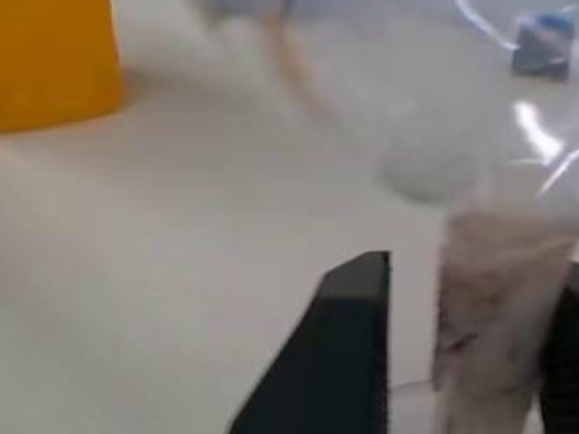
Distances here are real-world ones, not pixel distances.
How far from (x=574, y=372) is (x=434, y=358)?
1.7 cm

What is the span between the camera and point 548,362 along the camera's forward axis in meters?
0.080

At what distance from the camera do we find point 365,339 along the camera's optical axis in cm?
7.2

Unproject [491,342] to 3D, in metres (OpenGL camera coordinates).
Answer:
(0.022, -0.014, -0.075)

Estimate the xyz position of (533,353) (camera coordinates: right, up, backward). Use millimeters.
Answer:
(28, -16, -78)

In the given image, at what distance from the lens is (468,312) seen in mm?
73

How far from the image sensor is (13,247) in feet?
0.630

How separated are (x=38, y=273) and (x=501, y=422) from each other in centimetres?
13.4

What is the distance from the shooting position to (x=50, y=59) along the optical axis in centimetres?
23.5

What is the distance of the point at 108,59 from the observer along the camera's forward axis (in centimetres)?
24.2

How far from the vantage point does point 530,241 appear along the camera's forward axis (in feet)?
0.219

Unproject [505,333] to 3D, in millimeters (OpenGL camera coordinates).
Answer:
(24, -13, -74)

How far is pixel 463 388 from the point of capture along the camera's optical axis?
8.0 centimetres

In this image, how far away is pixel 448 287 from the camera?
7.4 cm

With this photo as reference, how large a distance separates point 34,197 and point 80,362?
71mm
